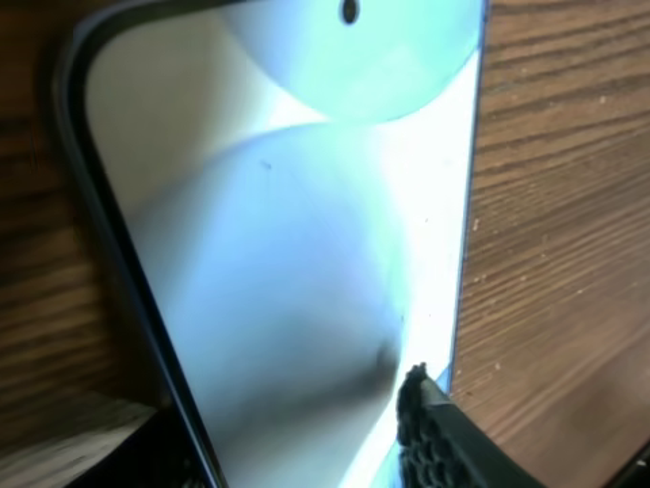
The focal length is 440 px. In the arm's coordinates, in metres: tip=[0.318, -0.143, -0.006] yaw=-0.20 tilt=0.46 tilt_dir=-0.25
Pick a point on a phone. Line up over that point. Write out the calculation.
Phone: pixel (264, 119)
Going straight down, the gripper lands at: (286, 400)
Error right in the image ~ -0.004 m
Error up in the image ~ 0.059 m
Image right, in the arm's axes = (cos(yaw), sin(yaw)) = (cos(-0.20), sin(-0.20)) = (0.980, -0.199)
Image up, in the arm's axes = (-sin(yaw), cos(yaw)) = (0.199, 0.980)
Move = error right * image right + error up * image up = -0.004 * (0.980, -0.199) + 0.059 * (0.199, 0.980) = (0.008, 0.059) m
Target = tip + move = (0.318, -0.143) + (0.008, 0.059) = (0.326, -0.084) m
Distance to move = sqrt(0.008**2 + 0.059**2) = 0.060 m
Lined up to begin with (within 0.02 m)? 0.060 >= 0.02, so no
